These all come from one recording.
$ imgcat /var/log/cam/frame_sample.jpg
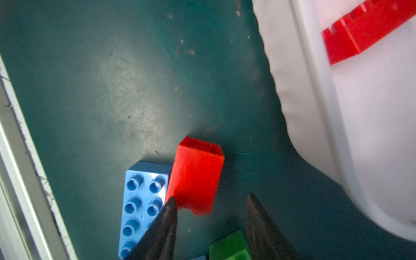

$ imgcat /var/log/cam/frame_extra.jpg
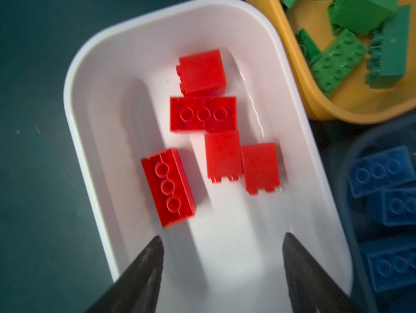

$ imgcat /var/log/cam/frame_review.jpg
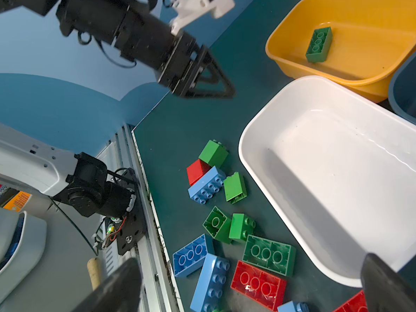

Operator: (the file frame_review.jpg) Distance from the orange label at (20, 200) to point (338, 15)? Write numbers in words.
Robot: ninety-eight centimetres
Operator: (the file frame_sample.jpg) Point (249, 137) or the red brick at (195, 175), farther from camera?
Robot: point (249, 137)
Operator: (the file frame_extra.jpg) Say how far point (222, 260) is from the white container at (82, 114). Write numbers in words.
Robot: eighteen centimetres
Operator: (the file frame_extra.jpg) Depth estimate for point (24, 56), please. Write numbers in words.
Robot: twenty centimetres
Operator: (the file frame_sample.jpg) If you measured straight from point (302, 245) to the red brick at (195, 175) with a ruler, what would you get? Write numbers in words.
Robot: twelve centimetres
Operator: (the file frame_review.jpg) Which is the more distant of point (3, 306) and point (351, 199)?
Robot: point (3, 306)
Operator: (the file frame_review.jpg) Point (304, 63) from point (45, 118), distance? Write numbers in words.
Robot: seventy-one centimetres
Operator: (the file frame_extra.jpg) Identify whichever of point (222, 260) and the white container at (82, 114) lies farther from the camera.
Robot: point (222, 260)
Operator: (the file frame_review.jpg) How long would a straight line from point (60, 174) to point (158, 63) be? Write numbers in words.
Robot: twenty-six centimetres
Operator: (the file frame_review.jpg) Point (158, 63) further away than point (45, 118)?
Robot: no
